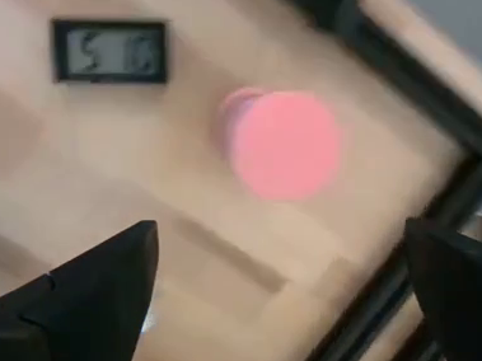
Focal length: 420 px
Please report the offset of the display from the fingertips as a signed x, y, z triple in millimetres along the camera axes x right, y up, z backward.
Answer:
(-87, 85, -119)
